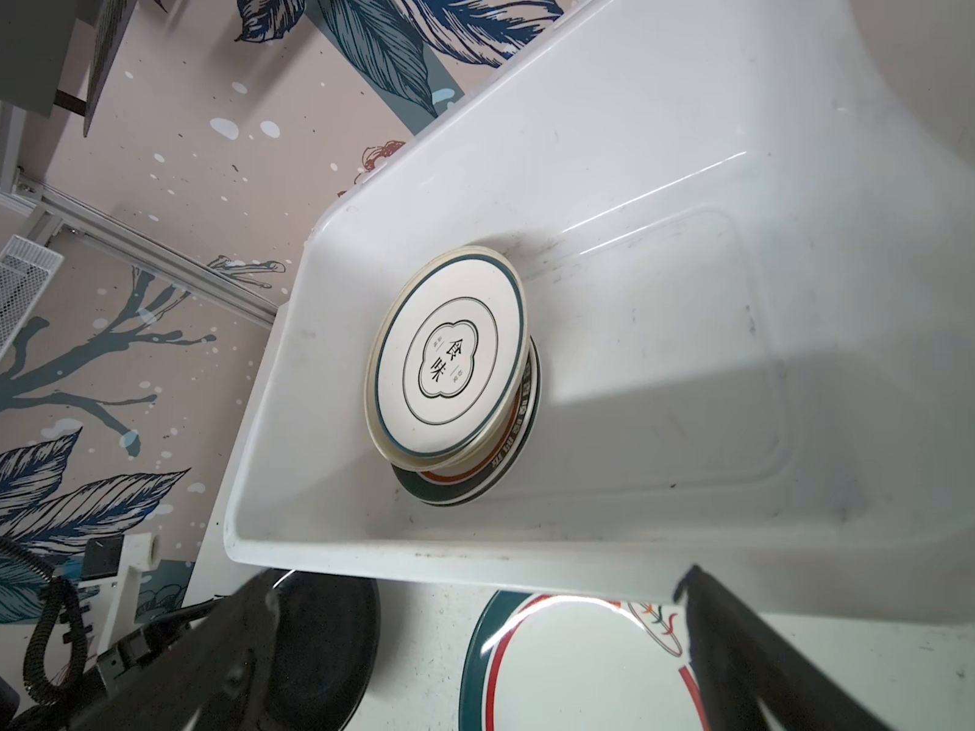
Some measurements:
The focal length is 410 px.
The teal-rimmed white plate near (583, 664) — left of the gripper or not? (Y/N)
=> N.
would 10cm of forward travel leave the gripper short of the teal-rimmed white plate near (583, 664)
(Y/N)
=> N.
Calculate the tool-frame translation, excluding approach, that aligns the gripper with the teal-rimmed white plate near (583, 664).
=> 6.4cm right, 18.3cm down.
